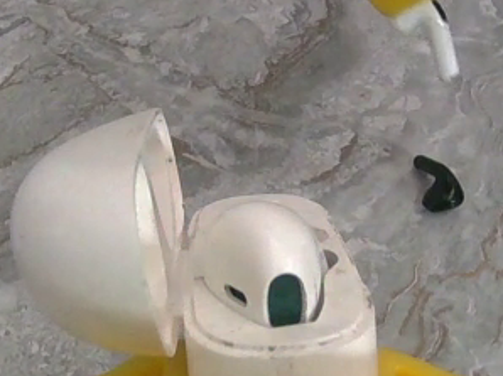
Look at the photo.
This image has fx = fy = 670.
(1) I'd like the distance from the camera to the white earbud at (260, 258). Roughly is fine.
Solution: The white earbud at (260, 258) appears at a camera distance of 0.07 m.
